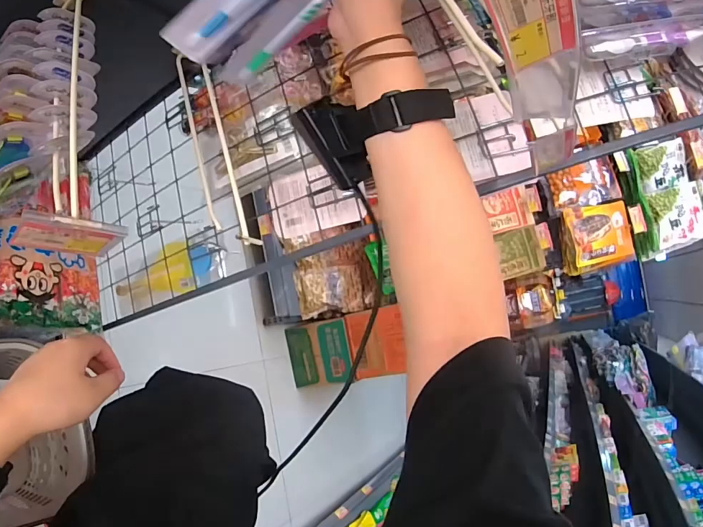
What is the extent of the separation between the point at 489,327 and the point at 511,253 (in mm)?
1128

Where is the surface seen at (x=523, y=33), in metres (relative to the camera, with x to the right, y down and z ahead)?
(0.078, -0.095, 0.158)

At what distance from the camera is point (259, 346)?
1.509 metres

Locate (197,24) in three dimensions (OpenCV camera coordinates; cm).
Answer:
(-11.1, -19.7, 30.5)

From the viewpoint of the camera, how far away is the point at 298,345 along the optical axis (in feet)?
5.145

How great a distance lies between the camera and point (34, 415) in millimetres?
207

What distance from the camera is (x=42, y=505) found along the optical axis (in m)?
0.445

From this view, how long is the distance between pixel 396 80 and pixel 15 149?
323 mm

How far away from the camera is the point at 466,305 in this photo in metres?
0.272

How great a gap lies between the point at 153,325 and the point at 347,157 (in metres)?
1.542

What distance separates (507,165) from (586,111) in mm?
104

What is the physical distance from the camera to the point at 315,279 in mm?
1574

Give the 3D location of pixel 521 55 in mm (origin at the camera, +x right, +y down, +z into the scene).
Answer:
(80, -92, 172)

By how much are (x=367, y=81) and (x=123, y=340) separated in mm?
1764

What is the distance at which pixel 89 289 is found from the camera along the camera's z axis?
0.567 m

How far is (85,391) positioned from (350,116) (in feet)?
0.890

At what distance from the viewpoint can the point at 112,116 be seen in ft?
2.084

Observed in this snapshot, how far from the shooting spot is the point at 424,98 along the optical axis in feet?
0.915
